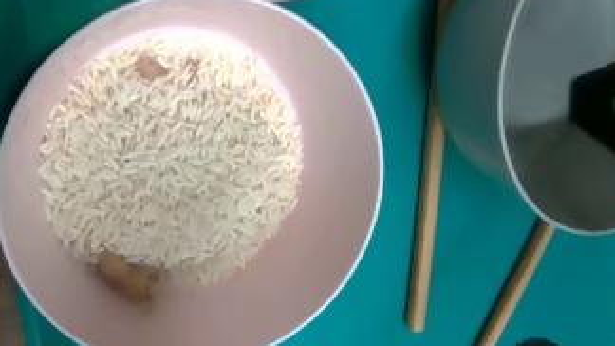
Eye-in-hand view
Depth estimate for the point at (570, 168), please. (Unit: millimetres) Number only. 273
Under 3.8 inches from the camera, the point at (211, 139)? No
